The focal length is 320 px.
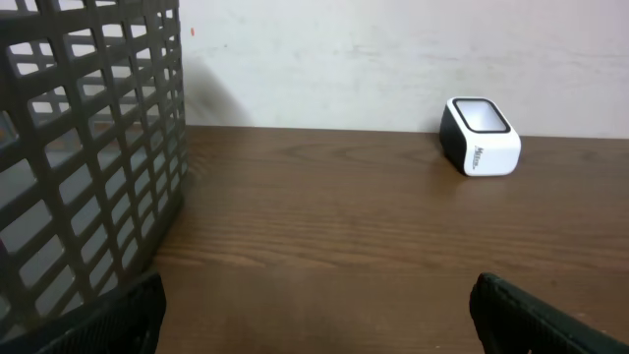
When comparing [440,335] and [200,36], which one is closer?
[440,335]

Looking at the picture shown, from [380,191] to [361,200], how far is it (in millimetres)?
38

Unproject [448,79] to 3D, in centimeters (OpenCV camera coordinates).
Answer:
(23.6, -17.6, 56.9)

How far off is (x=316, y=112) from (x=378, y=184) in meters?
0.21

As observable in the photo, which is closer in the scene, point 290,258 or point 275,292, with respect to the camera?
point 275,292

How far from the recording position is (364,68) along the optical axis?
55.6 centimetres

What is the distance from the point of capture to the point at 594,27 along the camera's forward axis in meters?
0.53

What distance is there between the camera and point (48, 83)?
0.15 meters

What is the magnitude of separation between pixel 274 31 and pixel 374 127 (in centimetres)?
24.8

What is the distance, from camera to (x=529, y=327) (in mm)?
69

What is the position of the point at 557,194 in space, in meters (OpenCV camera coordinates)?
(0.344, 0.024, 0.452)

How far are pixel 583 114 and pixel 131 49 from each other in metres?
0.75

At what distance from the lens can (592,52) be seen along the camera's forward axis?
1.805 feet

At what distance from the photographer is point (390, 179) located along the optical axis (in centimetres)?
46.6

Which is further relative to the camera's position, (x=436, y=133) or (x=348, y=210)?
(x=436, y=133)

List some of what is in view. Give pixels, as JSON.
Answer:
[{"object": "grey mesh basket", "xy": [88, 147]}]

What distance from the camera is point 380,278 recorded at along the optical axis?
311 millimetres

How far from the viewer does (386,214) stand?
396 mm
